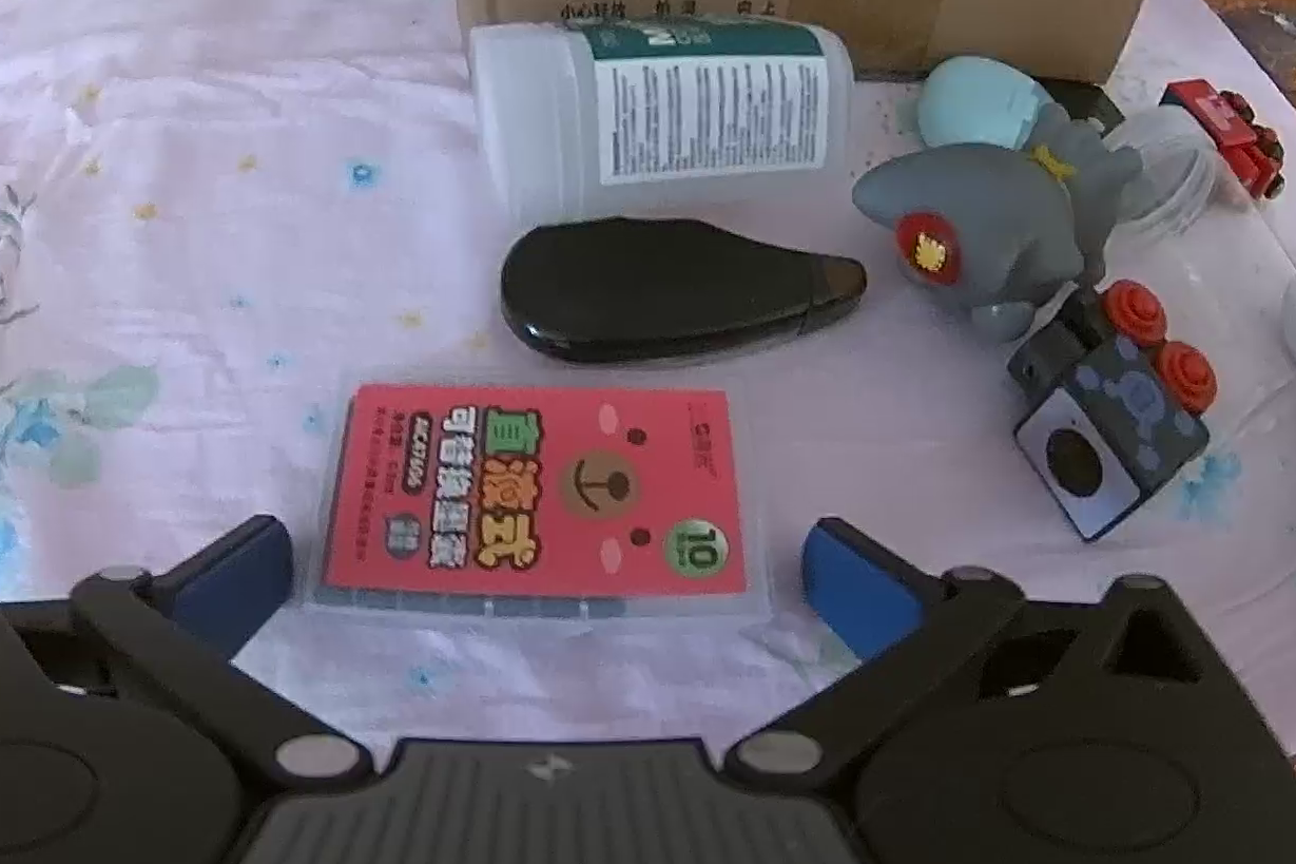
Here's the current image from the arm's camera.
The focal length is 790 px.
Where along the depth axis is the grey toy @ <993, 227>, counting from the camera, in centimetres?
15.2 cm
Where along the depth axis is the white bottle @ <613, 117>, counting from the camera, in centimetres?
15.6 cm
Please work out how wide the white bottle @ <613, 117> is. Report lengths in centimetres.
4.3 cm
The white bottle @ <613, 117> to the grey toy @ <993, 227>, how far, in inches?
3.4 in
